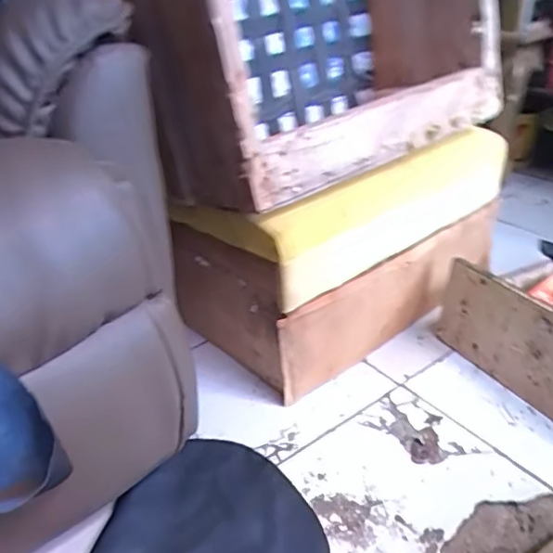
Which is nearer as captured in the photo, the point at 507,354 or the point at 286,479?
the point at 286,479

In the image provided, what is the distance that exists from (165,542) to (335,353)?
344 mm

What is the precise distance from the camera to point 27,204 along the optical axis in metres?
0.508

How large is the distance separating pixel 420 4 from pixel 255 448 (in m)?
0.802

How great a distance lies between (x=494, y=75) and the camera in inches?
35.52

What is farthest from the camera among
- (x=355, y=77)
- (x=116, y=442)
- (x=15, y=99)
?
(x=355, y=77)

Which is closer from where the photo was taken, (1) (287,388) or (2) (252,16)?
(1) (287,388)

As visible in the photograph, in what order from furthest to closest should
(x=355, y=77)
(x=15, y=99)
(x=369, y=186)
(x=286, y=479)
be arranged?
(x=355, y=77), (x=369, y=186), (x=286, y=479), (x=15, y=99)

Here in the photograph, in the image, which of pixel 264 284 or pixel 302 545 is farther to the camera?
pixel 264 284

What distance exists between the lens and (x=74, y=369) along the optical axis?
1.712 feet

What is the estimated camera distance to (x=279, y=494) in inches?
27.19

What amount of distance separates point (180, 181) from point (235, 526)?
1.526 ft

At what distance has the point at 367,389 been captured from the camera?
85.6 cm

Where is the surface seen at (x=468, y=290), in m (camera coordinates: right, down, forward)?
(0.299, 0.022, 0.861)

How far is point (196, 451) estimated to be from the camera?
0.758 m

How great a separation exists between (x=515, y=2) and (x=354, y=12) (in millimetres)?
450

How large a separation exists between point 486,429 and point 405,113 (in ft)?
1.492

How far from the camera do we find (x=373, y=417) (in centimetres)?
79.3

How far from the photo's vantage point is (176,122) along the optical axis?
2.531 ft

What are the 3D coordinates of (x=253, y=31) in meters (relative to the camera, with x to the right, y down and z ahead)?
(-0.036, -0.393, 0.883)

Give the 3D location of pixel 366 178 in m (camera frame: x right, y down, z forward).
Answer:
(0.126, -0.138, 0.780)

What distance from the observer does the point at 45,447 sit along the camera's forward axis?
503 mm

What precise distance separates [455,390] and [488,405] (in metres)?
0.052
